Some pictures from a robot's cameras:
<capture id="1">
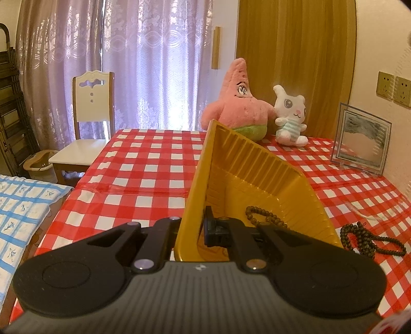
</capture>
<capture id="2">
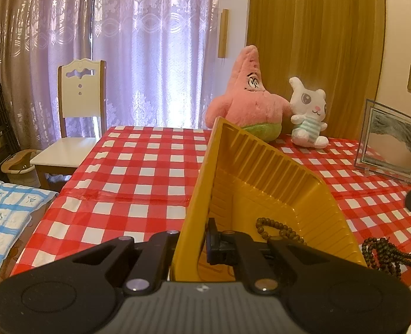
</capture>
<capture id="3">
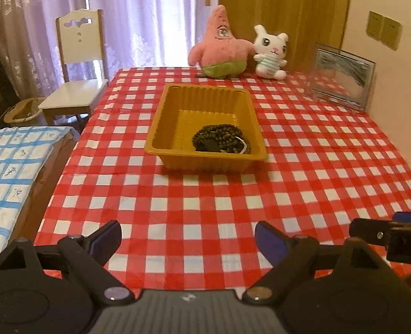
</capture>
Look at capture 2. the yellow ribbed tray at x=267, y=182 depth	335 mm.
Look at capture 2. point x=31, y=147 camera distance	1474 mm.
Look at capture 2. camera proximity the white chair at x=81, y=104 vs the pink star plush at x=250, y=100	The pink star plush.
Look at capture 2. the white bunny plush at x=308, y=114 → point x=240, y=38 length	310 mm.
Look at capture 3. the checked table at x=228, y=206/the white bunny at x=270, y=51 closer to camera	The checked table.
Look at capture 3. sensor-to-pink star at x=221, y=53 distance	699 mm.
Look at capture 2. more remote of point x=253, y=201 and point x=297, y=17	Point x=297, y=17.
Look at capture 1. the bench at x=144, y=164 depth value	412 mm.
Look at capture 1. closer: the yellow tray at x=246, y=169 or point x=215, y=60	The yellow tray at x=246, y=169.
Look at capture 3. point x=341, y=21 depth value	714 mm.
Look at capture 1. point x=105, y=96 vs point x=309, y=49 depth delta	723 mm.
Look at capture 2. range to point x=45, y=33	1028 mm.
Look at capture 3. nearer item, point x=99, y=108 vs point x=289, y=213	Point x=289, y=213.
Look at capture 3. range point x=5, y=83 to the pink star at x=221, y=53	2104 mm.
